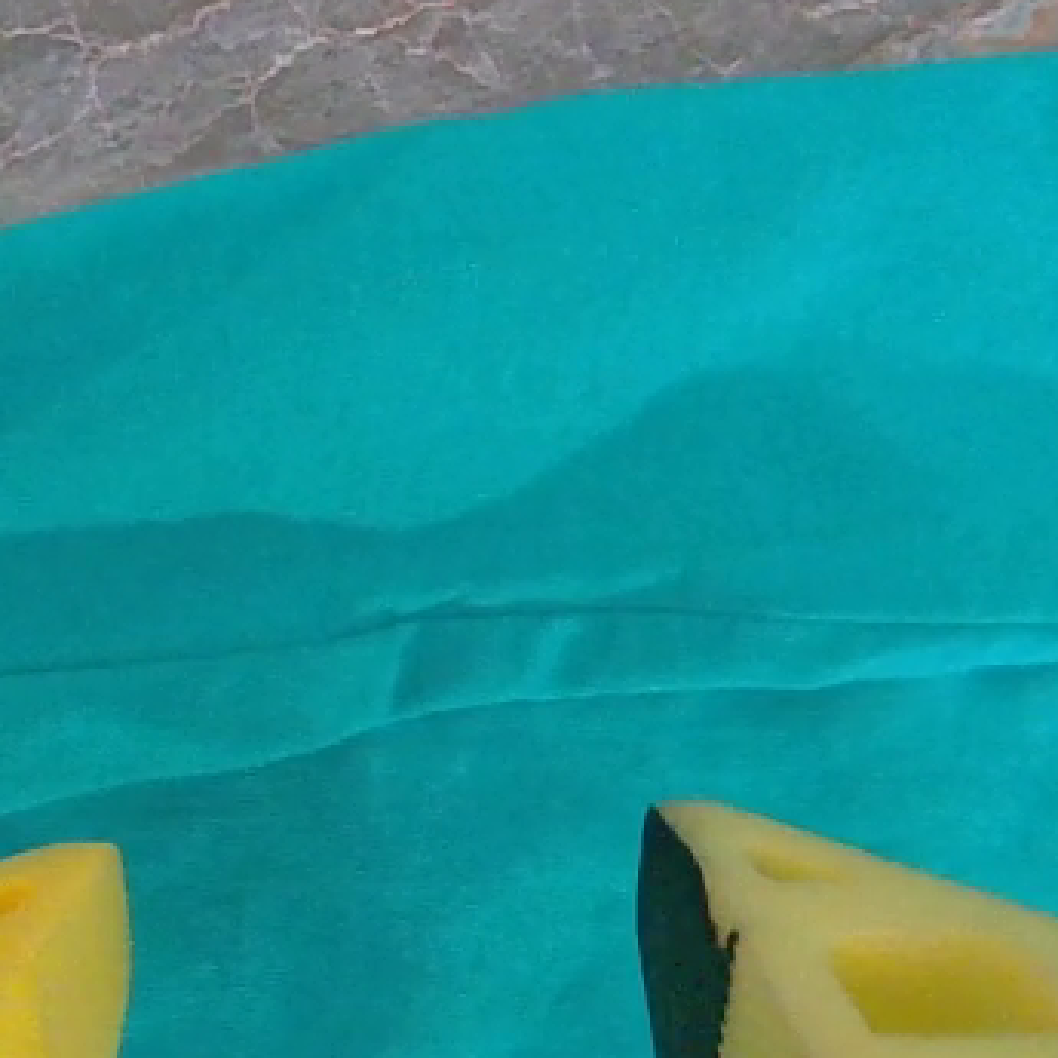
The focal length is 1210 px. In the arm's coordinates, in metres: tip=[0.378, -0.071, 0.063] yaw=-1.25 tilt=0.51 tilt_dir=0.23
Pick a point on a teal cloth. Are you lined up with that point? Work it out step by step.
Teal cloth: pixel (854, 458)
Going straight down, the gripper lands at: (365, 748)
Offset right in the picture ≈ 0.058 m
Offset up in the picture ≈ 0.032 m
Picture right, in the arm's axes = (cos(yaw), sin(yaw)) = (cos(-1.25), sin(-1.25)) = (0.315, -0.949)
Picture up, in the arm's axes = (-sin(yaw), cos(yaw)) = (0.949, 0.315)
Move = offset right × picture right + offset up × picture up = 0.058 × (0.315, -0.949) + 0.032 × (0.949, 0.315) = (0.049, -0.045) m
Goal = tip + move = (0.378, -0.071) + (0.049, -0.045) = (0.427, -0.116) m
Length of the move = √(0.049² + (-0.045)²) = 0.067 m
Lined up (within 0.02 m)? 0.067 ≥ 0.02, so no
